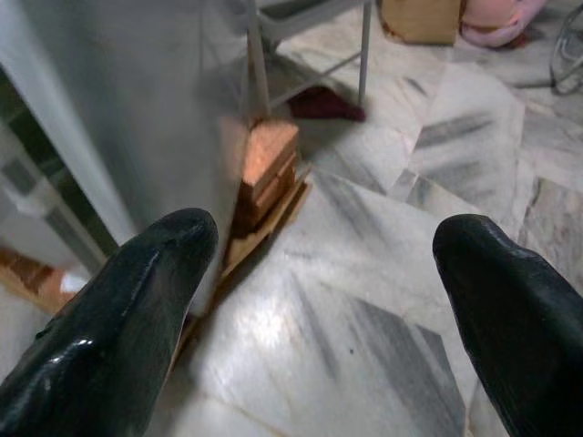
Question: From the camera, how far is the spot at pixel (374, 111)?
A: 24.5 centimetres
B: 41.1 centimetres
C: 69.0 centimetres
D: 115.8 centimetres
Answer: D: 115.8 centimetres

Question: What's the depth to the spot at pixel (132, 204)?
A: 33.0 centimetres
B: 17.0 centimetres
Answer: A: 33.0 centimetres

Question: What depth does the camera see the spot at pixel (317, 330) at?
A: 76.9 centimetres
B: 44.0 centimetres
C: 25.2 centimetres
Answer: A: 76.9 centimetres

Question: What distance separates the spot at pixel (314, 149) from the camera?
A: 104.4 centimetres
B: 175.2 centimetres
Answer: A: 104.4 centimetres

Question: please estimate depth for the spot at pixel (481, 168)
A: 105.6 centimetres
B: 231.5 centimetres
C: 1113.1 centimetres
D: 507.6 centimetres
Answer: A: 105.6 centimetres

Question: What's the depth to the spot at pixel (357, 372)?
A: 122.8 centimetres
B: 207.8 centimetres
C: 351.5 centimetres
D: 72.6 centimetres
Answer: D: 72.6 centimetres

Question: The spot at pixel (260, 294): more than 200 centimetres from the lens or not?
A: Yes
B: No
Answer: B: No

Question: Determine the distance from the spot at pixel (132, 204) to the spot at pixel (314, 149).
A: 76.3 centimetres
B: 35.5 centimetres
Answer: A: 76.3 centimetres

